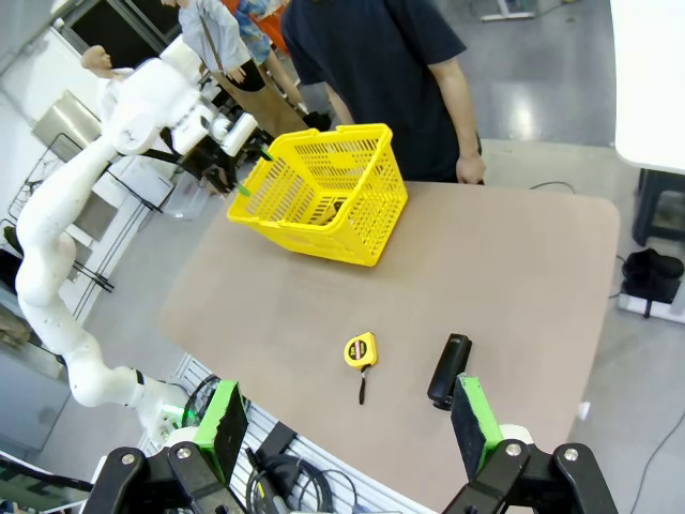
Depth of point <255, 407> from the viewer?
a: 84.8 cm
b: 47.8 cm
a

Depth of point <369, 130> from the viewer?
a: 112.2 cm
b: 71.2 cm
b

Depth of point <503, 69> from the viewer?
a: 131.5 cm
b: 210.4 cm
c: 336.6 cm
b

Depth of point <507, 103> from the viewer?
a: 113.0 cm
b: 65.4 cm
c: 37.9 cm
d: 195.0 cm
d

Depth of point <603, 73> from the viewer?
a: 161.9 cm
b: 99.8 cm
a

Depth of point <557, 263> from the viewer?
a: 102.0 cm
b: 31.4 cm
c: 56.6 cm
c

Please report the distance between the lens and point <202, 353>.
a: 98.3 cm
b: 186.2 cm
a

